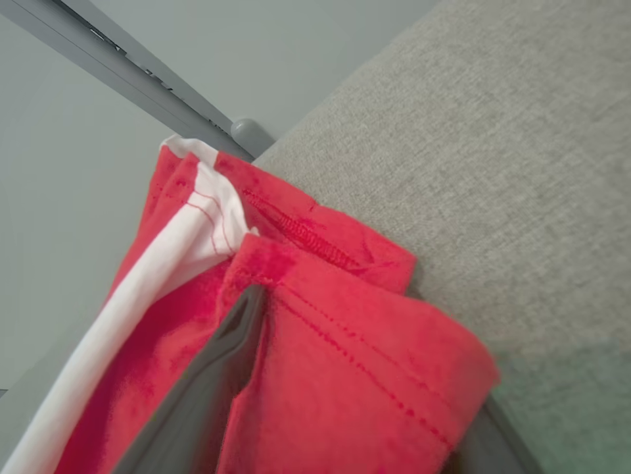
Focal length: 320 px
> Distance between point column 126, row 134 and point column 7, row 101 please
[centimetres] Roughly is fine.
~13 cm
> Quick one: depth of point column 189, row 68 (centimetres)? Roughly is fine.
~42 cm
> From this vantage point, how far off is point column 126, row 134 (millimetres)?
~462 mm
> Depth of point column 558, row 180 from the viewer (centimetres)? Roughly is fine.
~10 cm
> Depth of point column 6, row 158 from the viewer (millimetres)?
~438 mm
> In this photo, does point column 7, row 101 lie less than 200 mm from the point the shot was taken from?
nope
